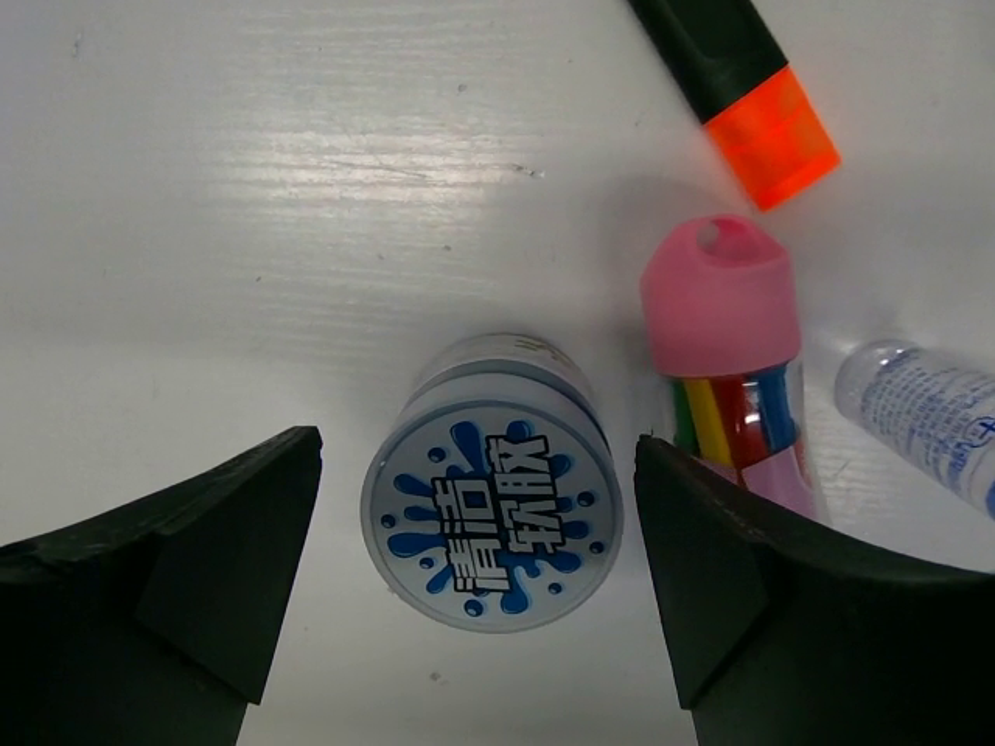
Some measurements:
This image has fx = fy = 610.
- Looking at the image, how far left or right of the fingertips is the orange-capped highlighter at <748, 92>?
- Right by 7.5 cm.
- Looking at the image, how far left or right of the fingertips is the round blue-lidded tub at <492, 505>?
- Right by 0.5 cm.
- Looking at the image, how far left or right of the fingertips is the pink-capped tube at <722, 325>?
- Right by 6.5 cm.
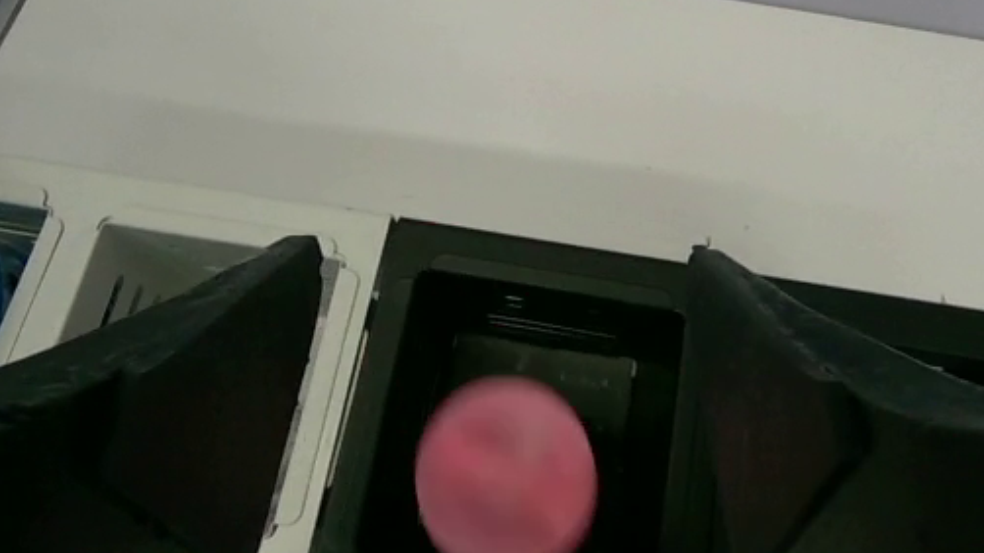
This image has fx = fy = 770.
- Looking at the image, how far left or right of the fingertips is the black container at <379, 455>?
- Left by 3.4 cm.
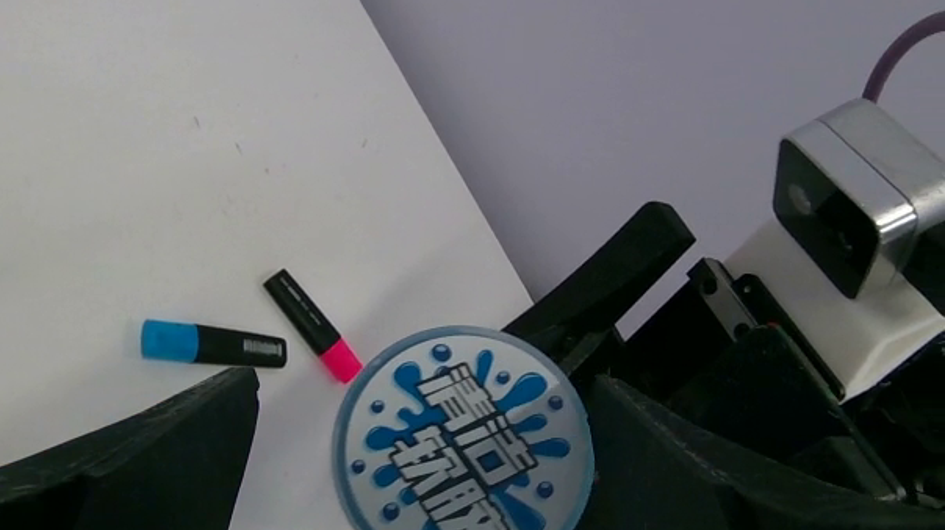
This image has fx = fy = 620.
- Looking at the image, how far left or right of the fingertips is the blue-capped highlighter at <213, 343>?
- Left by 15.5 cm.
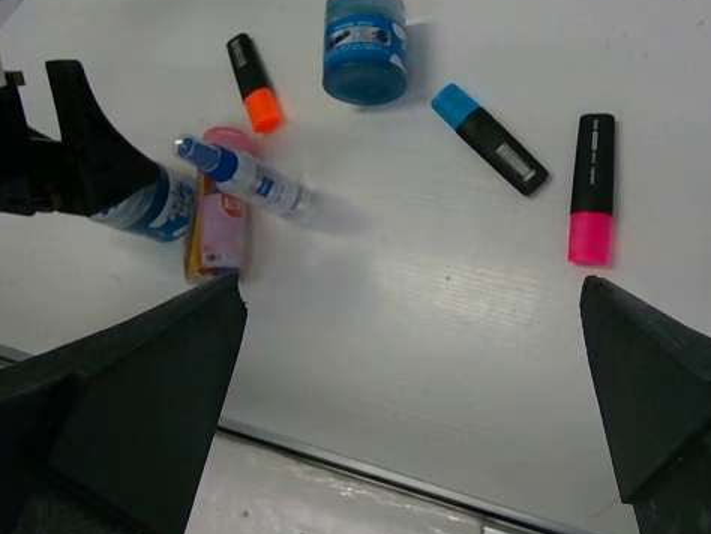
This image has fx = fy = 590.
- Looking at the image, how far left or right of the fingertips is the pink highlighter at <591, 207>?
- Right by 10.8 cm.
